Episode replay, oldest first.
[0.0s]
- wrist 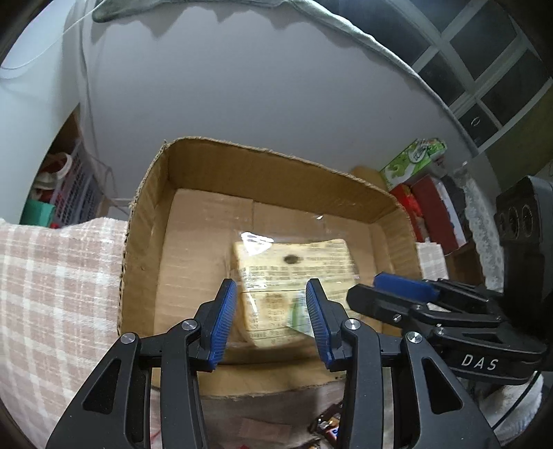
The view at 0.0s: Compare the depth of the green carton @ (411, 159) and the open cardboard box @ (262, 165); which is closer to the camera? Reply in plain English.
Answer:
The open cardboard box is the nearer one.
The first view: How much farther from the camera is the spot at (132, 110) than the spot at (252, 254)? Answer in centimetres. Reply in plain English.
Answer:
Close to 25.8 cm.
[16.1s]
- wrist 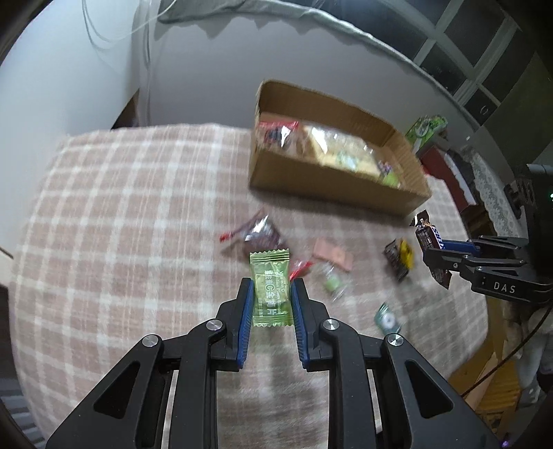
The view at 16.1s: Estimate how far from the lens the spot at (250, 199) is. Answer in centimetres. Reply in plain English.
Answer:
23.1 cm or so.
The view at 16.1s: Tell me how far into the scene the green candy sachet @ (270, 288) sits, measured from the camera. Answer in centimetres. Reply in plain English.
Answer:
Its depth is about 12.2 cm.
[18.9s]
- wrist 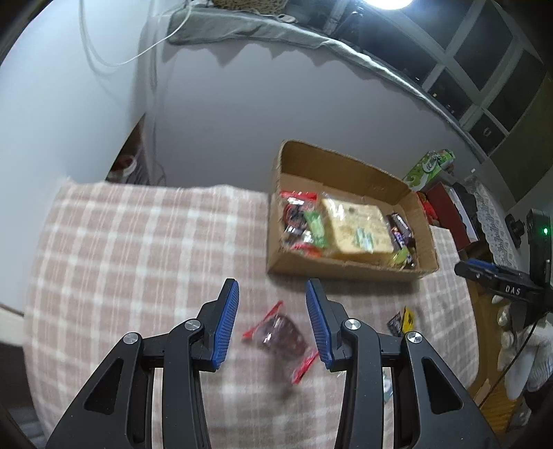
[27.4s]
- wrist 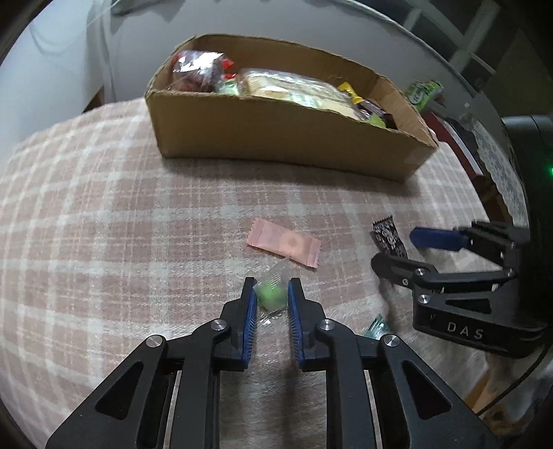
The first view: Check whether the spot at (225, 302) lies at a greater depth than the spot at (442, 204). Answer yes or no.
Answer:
No.
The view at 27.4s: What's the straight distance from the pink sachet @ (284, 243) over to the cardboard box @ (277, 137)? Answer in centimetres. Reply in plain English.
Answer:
They're about 7.5 cm apart.
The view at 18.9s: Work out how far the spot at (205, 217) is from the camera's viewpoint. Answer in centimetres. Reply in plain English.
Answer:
Its depth is about 24.8 cm.
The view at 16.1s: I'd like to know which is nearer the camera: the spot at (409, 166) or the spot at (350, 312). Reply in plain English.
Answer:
Pretty sure it's the spot at (350, 312).
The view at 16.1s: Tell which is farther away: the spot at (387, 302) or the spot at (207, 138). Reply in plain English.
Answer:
The spot at (207, 138), it's more distant.
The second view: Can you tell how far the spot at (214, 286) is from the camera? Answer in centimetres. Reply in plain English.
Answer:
That's 17.9 cm.
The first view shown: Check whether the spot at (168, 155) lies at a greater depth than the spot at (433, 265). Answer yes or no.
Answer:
No.
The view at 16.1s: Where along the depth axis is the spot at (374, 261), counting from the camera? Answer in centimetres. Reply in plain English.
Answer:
Roughly 24.0 cm from the viewpoint.
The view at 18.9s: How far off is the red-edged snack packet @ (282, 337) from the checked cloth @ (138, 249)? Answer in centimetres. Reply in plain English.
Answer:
Roughly 17.9 cm.
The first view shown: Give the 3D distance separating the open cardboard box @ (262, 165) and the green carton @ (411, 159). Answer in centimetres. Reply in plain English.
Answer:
My estimate is 77.3 cm.
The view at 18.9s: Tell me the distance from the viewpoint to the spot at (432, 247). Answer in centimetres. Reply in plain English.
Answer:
Depth: 26.6 cm.
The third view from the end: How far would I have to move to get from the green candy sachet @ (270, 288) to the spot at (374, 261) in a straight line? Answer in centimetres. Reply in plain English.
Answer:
They're about 17.4 cm apart.
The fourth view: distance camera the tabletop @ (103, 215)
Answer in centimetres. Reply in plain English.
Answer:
12.1 cm or so.
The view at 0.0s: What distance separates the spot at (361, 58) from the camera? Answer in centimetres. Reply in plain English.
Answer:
The depth is 36.1 cm.
